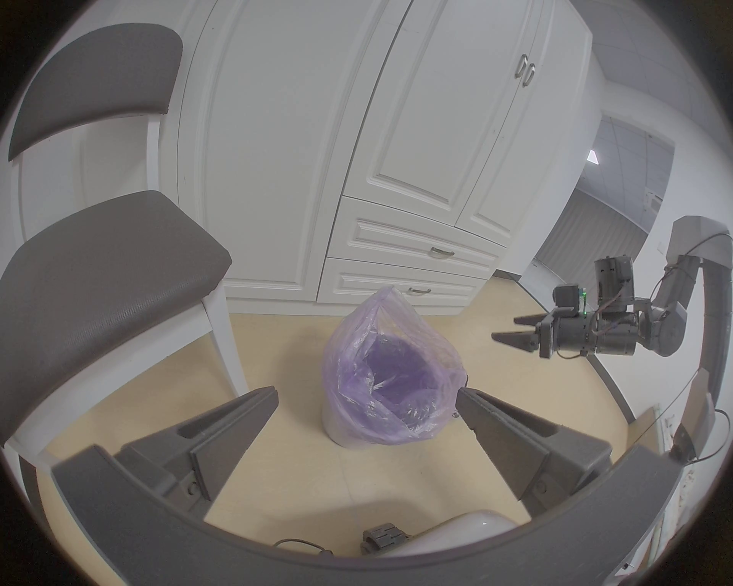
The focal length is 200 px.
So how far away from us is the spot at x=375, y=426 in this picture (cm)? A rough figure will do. about 25 centimetres
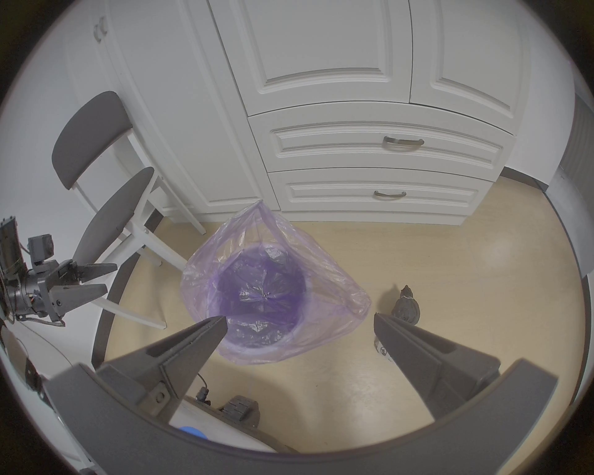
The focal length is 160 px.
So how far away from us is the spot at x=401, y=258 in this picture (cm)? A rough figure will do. about 51 centimetres
